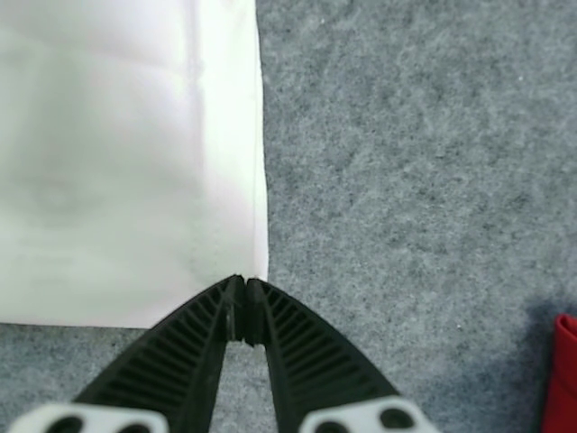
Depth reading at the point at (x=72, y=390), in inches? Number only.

5.8

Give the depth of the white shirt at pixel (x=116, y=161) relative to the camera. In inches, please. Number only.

5.4

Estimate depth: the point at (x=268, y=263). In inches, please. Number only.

5.4

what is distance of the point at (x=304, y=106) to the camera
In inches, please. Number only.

5.1

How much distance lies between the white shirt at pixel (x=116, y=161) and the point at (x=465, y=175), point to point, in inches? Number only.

4.5

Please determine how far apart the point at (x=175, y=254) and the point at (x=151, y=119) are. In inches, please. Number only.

1.8

